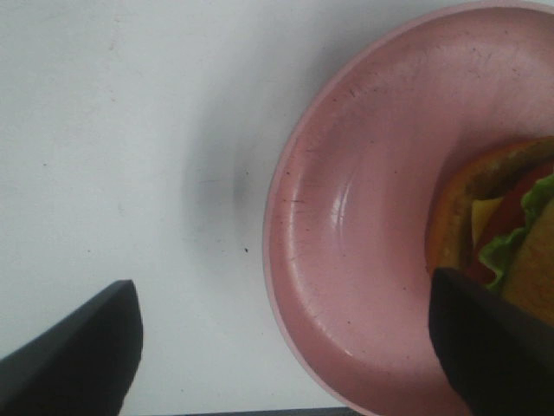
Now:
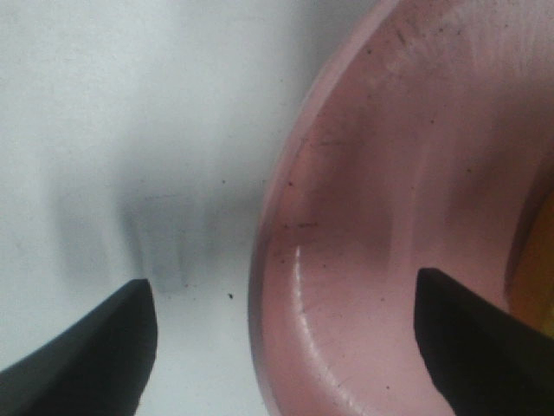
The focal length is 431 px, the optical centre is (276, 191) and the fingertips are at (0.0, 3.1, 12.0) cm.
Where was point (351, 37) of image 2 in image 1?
[322, 91]
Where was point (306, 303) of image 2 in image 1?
[295, 254]
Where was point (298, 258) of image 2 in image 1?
[291, 222]
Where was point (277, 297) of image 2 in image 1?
[277, 246]
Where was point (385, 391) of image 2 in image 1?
[347, 325]
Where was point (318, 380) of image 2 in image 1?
[302, 309]
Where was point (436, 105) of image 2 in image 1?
[374, 132]
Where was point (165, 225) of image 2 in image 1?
[209, 199]
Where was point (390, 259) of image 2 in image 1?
[349, 228]
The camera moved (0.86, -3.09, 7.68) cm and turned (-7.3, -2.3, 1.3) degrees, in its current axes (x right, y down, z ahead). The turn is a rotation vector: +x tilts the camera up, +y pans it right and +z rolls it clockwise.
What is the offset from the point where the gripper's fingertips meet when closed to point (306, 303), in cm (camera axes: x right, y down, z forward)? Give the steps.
Match in image 1: (295, 254)
Lens distortion: small
Without the rotation = (295, 254) rotated by (7.3, 2.3, -1.3) degrees = (313, 198)
Parallax in y = 198 − 303 = -105 px
Pixels from centre = 198 − 191 = 7 px
Depth = (focal length × move down − pixels from centre × move ahead) ÷ parallax = (431 × (-3.09) − 7 × 7.68) ÷ (-105) = (-1331.79 − 53.76) ÷ (-105) = -1385.55 ÷ (-105) = 13.2 cm
Right of the camera = (x − centre x) × depth ÷ focal length = (306 − 276) × 13.2 ÷ 431 = 0.9 cm
Down from the camera = (y − centre y) × depth ÷ focal length = (303 − 191) × 13.2 ÷ 431 = 3.4 cm
Offset = (right, down, depth) − fingertips = (0.9, 3.4, 13.2) − (0.0, 3.1, 12.0) = (0.9, 0.3, 1.2) cm
Is that point where the fingertips would close? maybe
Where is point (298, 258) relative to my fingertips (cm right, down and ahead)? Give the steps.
Match in image 1: (291, 222)
Lens distortion: small
Without the rotation = (291, 222) rotated by (7.3, 2.3, -1.3) degrees = (308, 166)
Parallax in y = 166 − 258 = -92 px
Pixels from centre = 166 − 191 = -25 px
Depth = (focal length × move down − pixels from centre × move ahead) ÷ parallax = (431 × (-3.09) − (-25) × 7.68) ÷ (-92) = (-1331.79 − (-192)) ÷ (-92) = -1139.79 ÷ (-92) = 12.4 cm
Right of the camera = (x − centre x) × depth ÷ focal length = (298 − 276) × 12.4 ÷ 431 = 0.6 cm
Down from the camera = (y − centre y) × depth ÷ focal length = (258 − 191) × 12.4 ÷ 431 = 1.9 cm
Offset = (right, down, depth) − fingertips = (0.6, 1.9, 12.4) − (0.0, 3.1, 12.0) = (0.6, -1.2, 0.4) cm
Is that point where the fingertips would close? maybe
